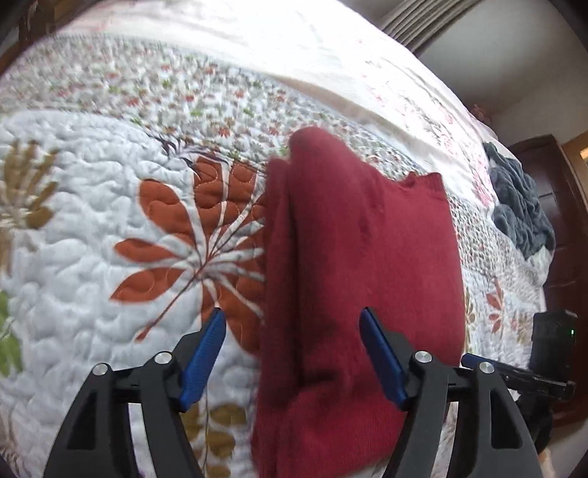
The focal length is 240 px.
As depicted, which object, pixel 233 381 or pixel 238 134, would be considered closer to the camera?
pixel 233 381

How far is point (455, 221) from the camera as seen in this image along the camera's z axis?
1.288 ft

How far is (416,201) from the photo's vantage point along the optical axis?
0.811ft

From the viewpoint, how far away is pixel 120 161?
13.5cm

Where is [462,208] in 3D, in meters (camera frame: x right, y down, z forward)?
(0.368, -0.070, 0.417)

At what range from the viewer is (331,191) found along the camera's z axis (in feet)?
0.53

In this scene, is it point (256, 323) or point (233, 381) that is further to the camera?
point (256, 323)

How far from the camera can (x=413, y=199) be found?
0.25 metres

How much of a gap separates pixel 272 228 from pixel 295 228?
21mm

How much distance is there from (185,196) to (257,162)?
78 millimetres

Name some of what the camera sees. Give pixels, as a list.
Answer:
- quilt [81, 225]
- red sweater [354, 263]
- crumpled grey-blue cloth [520, 201]

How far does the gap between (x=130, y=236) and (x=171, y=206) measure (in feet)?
0.12

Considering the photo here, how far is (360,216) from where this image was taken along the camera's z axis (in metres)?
0.17

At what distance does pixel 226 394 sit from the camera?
0.414ft

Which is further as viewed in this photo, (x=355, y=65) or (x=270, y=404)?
(x=355, y=65)

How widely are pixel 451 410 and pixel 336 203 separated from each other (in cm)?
34.7

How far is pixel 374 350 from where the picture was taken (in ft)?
0.30

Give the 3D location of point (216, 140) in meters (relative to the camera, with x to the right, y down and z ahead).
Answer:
(-0.068, -0.088, 0.189)
